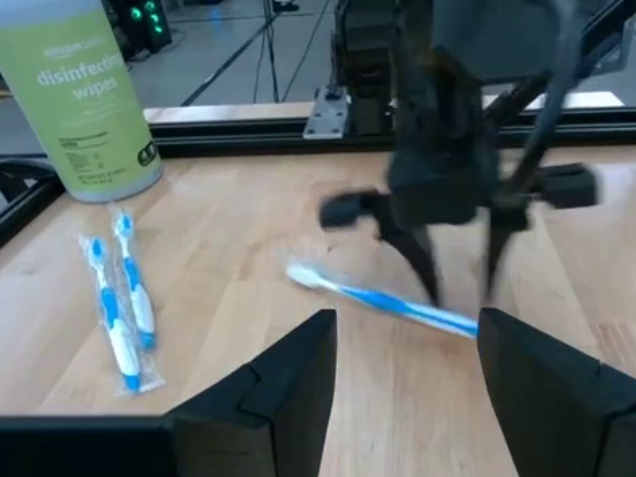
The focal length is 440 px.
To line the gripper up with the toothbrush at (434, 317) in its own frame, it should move 4.1 centimeters right and 10.6 centimeters down.
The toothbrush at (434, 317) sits 22.4 centimeters from the gripper's fingertips.
